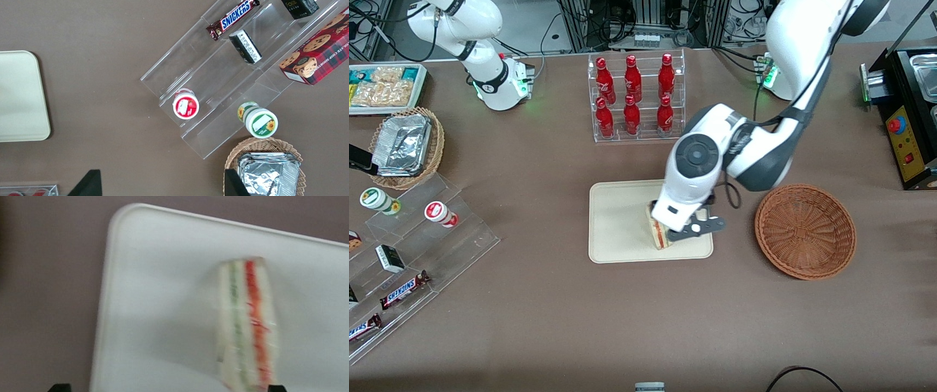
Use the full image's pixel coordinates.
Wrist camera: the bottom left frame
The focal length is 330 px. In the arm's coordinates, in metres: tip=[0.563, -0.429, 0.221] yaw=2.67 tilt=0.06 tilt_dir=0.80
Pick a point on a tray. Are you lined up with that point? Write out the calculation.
Tray: at (177, 279)
Where the gripper would land: (188, 285)
Gap right in the picture ≈ -0.013 m
Gap up in the picture ≈ 0.007 m
Picture right, in the arm's axes = (cos(yaw), sin(yaw)) = (cos(2.67), sin(2.67)) = (-0.891, 0.454)
Picture up, in the arm's axes = (-sin(yaw), cos(yaw)) = (-0.454, -0.891)
Move = gap right × picture right + gap up × picture up = -0.013 × (-0.891, 0.454) + 0.007 × (-0.454, -0.891) = (0.008, -0.012) m
Goal = tip + move = (0.563, -0.429) + (0.008, -0.012) = (0.571, -0.441) m
Distance to move = √(0.008² + (-0.012)²) = 0.014 m
Lined up (within 0.02 m)? 0.014 < 0.02, so yes
